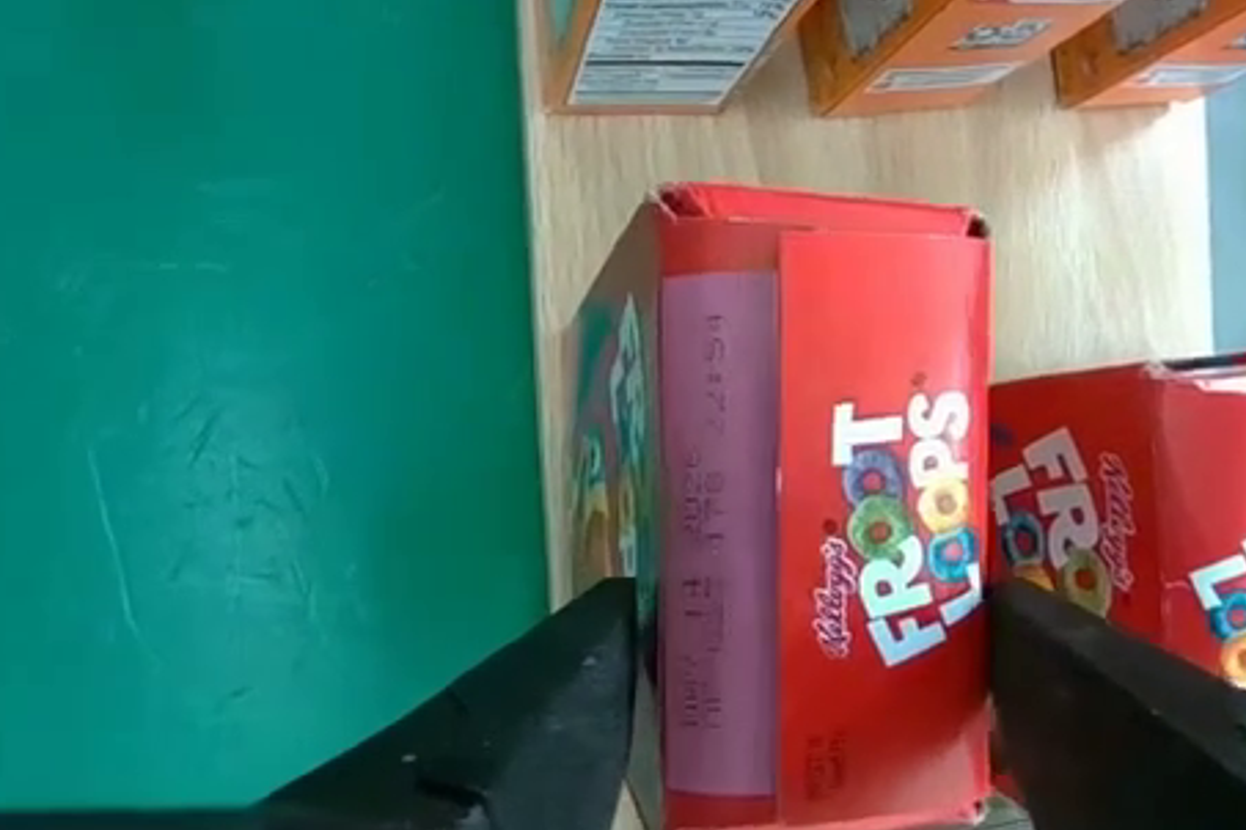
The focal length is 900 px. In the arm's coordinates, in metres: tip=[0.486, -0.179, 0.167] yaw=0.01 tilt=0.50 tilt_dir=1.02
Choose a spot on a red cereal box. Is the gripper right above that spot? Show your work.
Red cereal box: at (810, 507)
Where the gripper would land: (832, 630)
Offset right in the image ≈ -0.009 m
Offset up in the image ≈ 0.015 m
Image right, in the arm's axes = (cos(yaw), sin(yaw)) = (cos(0.01), sin(0.01)) = (1.000, 0.010)
Image up, in the arm's axes = (-sin(yaw), cos(yaw)) = (-0.010, 1.000)
Move = offset right · image right + offset up · image up = -0.009 · (1.000, 0.010) + 0.015 · (-0.010, 1.000) = (-0.009, 0.015) m
Goal = tip + move = (0.486, -0.179) + (-0.009, 0.015) = (0.477, -0.164) m
Distance to move = √((-0.009)² + 0.015²) = 0.017 m
Lined up (within 0.02 m)? 0.017 < 0.02, so yes
